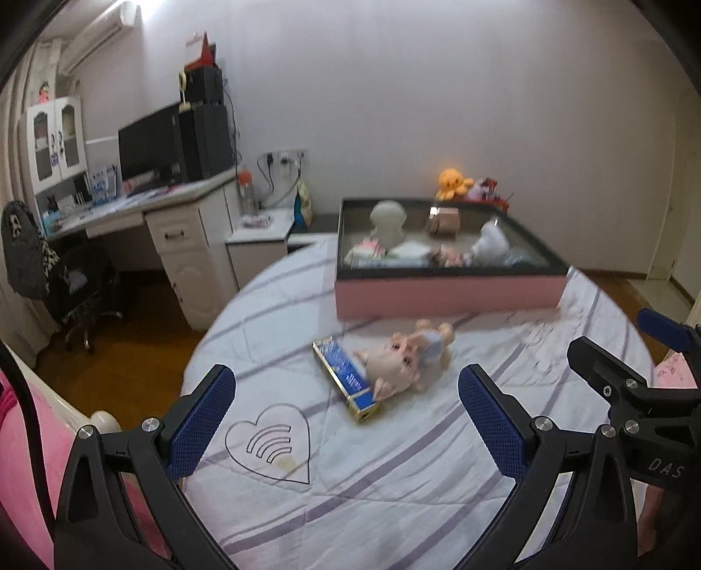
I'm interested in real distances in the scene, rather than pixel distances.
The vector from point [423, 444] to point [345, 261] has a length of 212 mm.
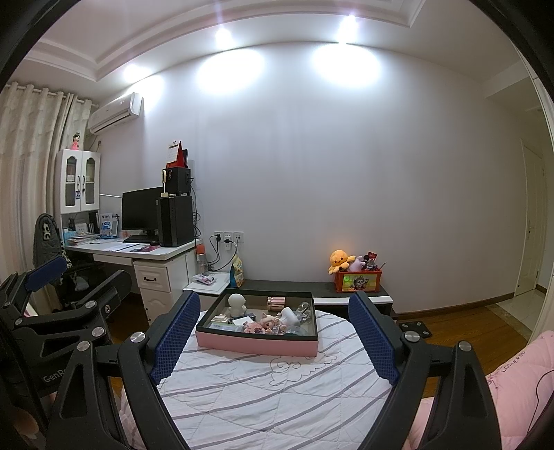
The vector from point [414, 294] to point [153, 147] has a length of 2690 mm.
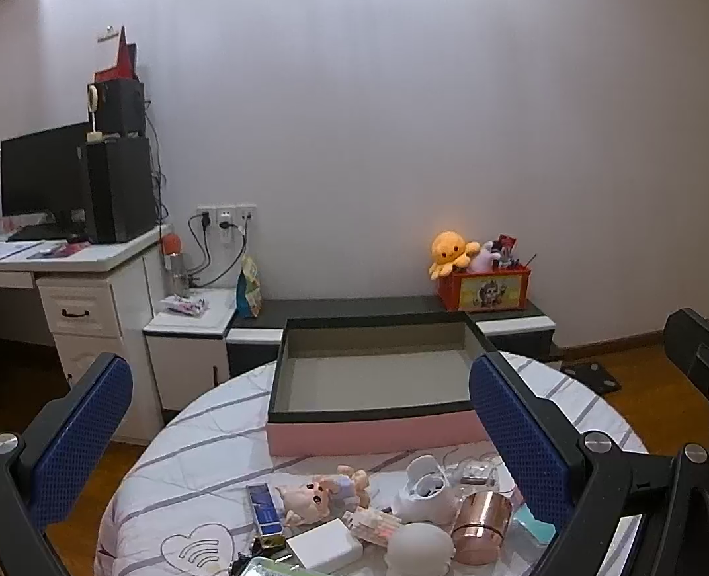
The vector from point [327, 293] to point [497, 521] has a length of 1375 mm.
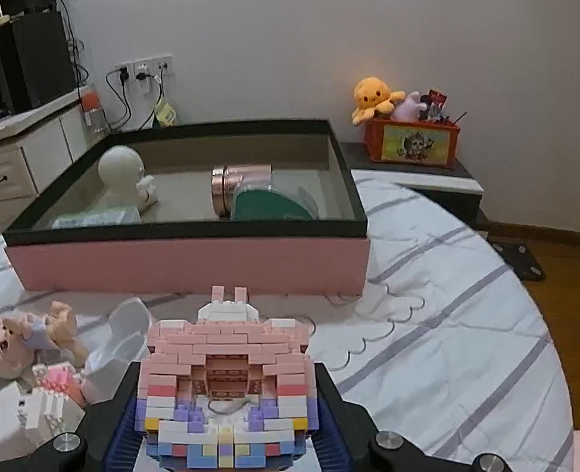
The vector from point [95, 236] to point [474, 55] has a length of 1470 mm.
